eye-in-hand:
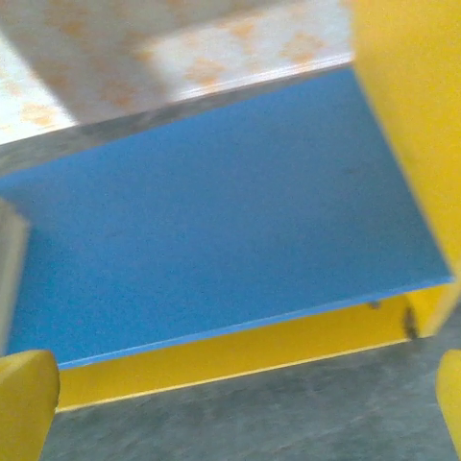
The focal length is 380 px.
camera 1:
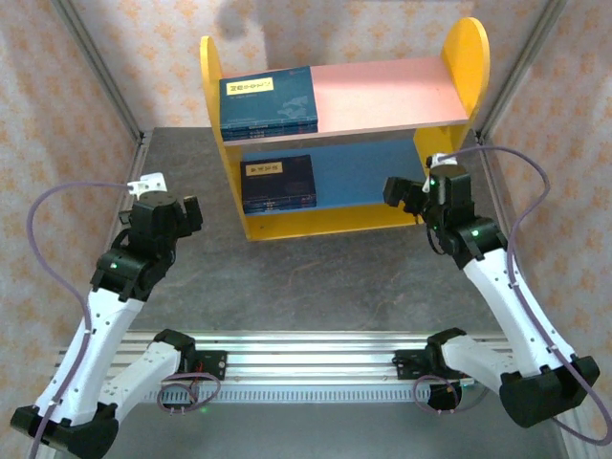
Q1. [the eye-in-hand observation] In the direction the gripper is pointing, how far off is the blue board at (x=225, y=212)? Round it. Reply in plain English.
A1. Around 18 cm to go.

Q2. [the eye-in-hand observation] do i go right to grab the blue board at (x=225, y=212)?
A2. no

